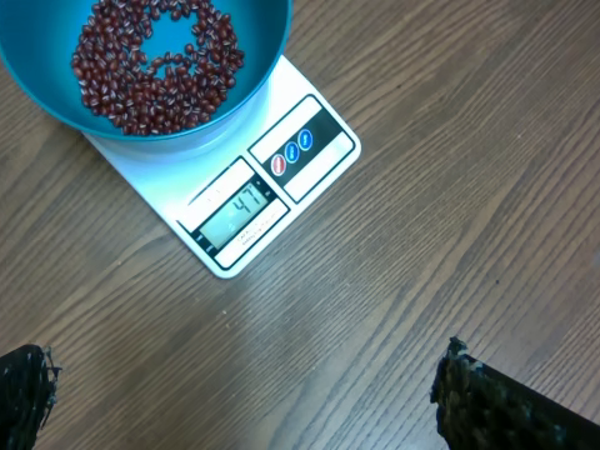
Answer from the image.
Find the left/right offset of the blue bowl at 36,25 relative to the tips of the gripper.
left 13.1cm
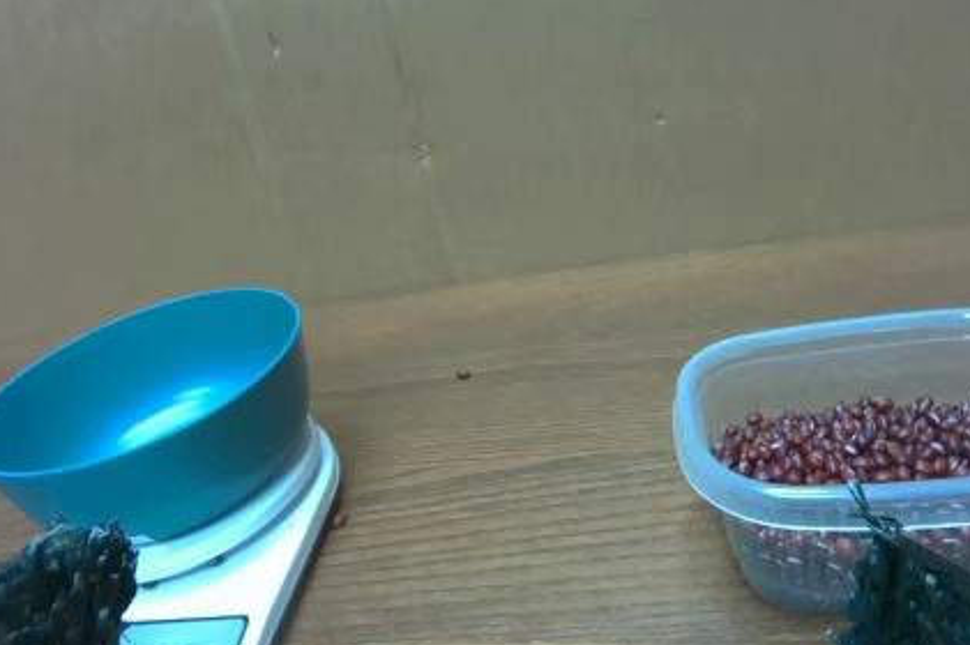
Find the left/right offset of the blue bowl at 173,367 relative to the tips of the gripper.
left 20.1cm
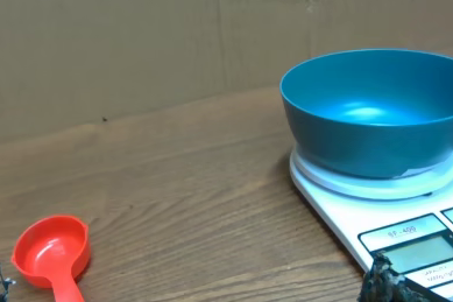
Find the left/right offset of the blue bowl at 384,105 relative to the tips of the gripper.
right 21.3cm
